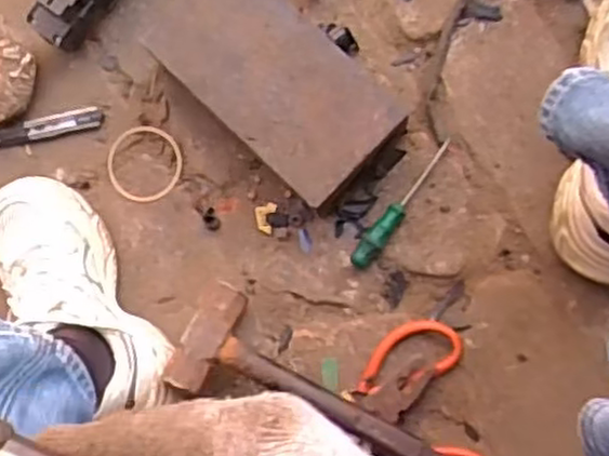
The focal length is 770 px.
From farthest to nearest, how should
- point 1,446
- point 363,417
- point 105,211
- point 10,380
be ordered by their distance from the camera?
point 105,211, point 363,417, point 10,380, point 1,446

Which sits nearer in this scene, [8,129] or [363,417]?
[363,417]

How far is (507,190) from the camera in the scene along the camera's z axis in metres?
0.676

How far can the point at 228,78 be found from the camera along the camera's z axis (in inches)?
25.87

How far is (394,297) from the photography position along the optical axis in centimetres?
69.7

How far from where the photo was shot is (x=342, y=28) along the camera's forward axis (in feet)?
2.283

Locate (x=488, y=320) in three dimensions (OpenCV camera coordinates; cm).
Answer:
(16.0, 8.0, 67.7)

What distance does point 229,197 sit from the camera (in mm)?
719

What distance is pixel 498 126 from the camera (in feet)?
2.232

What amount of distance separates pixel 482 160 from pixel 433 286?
120 millimetres

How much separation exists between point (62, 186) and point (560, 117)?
45.0cm

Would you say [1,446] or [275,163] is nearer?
[1,446]

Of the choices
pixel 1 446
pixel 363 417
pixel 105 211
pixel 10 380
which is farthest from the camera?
pixel 105 211

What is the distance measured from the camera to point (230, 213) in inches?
28.25

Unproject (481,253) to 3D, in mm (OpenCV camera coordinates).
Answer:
(156, 22, 684)

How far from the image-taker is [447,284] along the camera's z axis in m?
0.691

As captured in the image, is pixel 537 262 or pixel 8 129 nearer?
pixel 537 262

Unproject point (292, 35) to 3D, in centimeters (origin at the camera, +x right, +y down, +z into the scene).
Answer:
(-1.0, -16.5, 65.9)

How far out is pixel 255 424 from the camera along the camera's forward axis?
22.0 cm

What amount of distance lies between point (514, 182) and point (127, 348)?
36.3 cm

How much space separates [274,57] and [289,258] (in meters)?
0.181

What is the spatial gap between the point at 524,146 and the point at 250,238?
25.6 cm

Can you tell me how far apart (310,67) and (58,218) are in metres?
0.259
